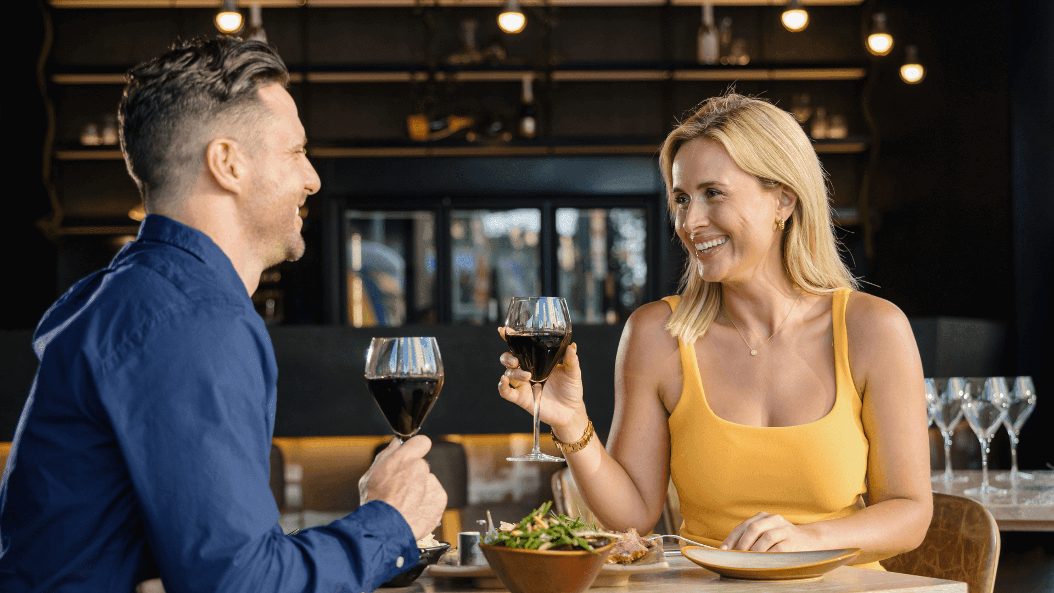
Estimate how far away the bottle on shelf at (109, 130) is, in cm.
553.9
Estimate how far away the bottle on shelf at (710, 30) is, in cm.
562.5
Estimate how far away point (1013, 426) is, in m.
2.43
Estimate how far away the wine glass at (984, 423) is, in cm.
234.8
